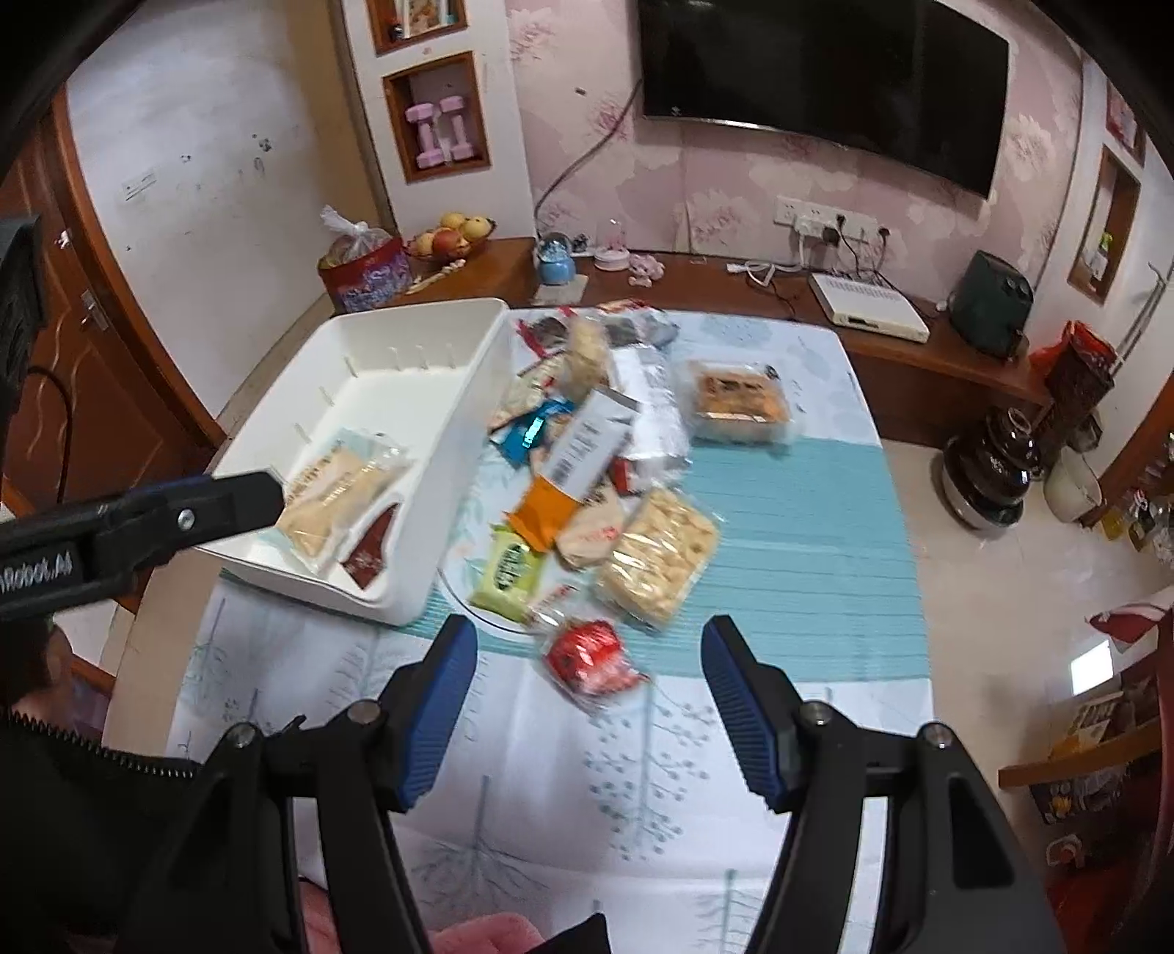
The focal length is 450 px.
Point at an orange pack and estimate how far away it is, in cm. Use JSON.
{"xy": [547, 514], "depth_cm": 32.0}
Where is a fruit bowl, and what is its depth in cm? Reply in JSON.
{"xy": [447, 235], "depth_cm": 98.2}
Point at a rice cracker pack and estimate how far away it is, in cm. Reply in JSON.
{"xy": [656, 561], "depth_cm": 29.1}
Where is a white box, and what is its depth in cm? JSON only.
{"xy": [869, 304], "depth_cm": 97.9}
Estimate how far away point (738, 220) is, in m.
1.096
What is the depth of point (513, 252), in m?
1.078
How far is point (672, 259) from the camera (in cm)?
120.5
